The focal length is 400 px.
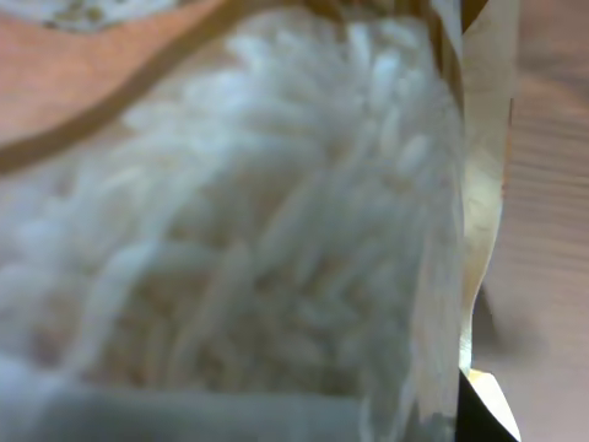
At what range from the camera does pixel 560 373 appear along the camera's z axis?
150 millimetres

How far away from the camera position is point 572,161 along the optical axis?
0.364ft

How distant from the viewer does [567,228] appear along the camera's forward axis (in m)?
0.12

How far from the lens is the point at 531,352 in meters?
0.14

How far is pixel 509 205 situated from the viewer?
117mm

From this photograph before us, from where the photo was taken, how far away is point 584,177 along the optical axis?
11.3 cm

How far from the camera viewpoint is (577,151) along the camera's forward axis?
0.359 feet

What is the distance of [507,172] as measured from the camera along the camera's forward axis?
113 mm

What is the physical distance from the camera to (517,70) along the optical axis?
3.94 inches
